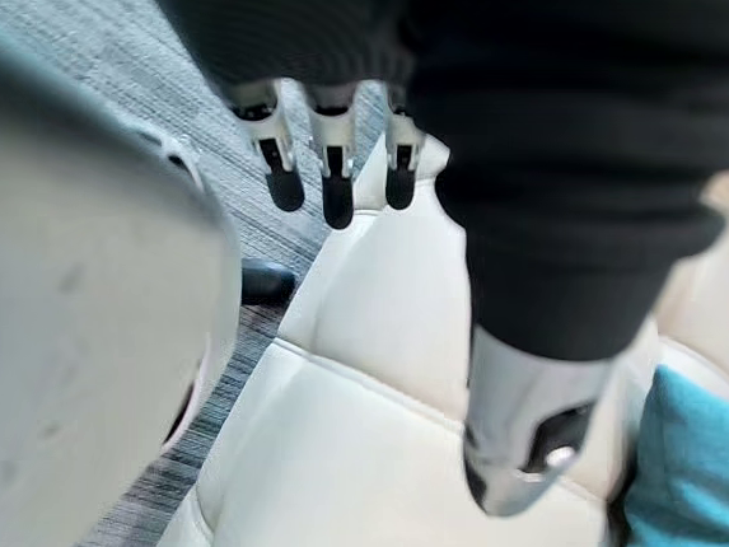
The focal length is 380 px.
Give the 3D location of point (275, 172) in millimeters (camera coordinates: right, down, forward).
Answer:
(-39, -44, 173)

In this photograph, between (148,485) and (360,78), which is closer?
(360,78)

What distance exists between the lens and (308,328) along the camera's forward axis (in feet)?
1.33

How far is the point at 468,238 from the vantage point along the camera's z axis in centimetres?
6.2

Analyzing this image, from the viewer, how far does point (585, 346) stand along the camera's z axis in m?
0.06

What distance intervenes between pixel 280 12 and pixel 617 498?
434mm

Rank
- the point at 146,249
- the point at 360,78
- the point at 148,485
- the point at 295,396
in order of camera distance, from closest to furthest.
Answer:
the point at 360,78
the point at 146,249
the point at 295,396
the point at 148,485

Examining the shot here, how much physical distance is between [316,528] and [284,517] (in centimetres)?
3.3

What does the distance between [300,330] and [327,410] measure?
105mm

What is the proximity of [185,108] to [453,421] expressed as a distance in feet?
1.87

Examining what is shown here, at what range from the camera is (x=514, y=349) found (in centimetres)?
6.2

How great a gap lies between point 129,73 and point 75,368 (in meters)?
0.58

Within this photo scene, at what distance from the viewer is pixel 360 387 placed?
1.088 feet

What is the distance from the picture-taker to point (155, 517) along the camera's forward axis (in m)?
0.54

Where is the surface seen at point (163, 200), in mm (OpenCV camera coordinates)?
(-76, -28, 151)

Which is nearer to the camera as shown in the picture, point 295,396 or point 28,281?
point 28,281

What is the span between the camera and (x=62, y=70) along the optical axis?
530mm

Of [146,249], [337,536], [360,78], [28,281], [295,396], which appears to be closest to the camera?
[360,78]

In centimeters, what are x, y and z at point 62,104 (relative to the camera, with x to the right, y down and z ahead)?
(-8.9, -5.0, 11.9)

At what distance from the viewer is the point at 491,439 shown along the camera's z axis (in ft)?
0.25

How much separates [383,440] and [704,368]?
37.8cm

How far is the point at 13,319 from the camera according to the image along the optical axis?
111mm

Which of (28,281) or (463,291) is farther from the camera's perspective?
(463,291)
